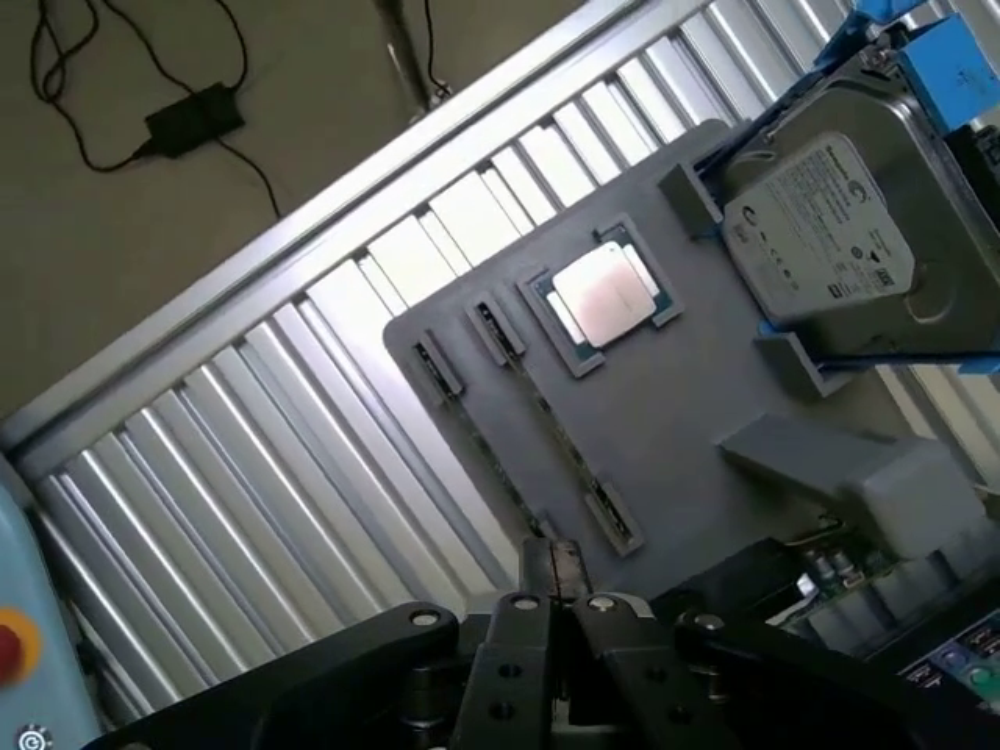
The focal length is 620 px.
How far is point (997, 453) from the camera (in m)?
0.318
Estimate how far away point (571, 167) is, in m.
0.319
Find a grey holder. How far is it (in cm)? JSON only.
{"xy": [900, 491], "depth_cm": 17.9}
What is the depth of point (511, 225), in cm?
32.0
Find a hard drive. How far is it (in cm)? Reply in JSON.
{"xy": [860, 233], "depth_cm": 21.0}
